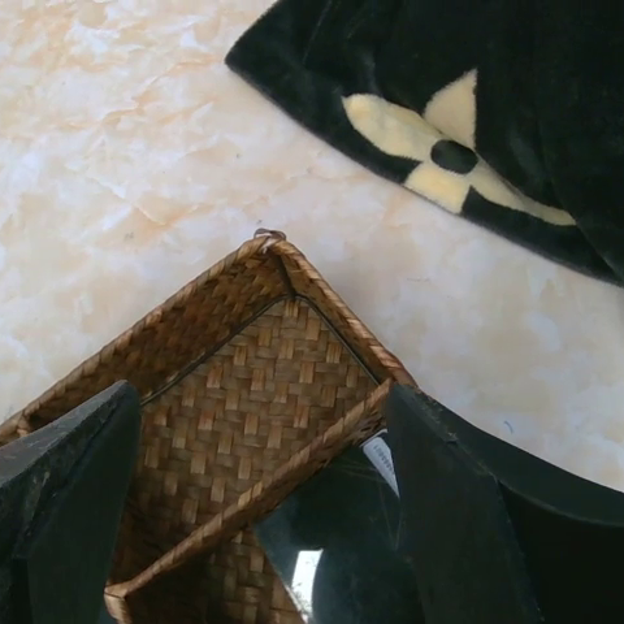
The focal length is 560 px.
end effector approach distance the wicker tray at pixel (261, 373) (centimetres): 10.4
